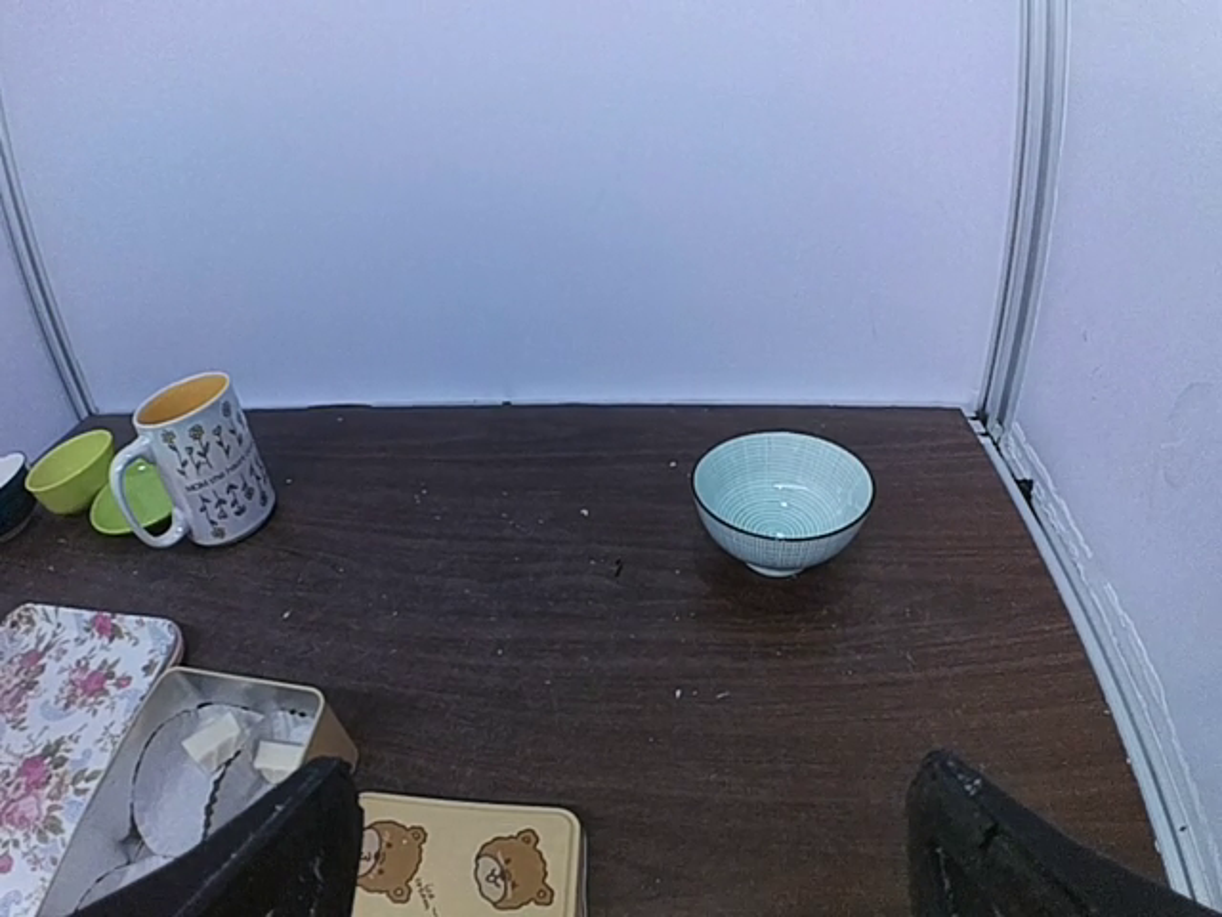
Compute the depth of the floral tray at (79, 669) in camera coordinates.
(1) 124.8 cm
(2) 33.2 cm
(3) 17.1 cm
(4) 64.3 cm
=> (2)
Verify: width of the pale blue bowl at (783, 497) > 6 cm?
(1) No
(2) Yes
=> (2)
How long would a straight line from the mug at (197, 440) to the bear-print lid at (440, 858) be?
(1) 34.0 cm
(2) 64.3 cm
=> (1)
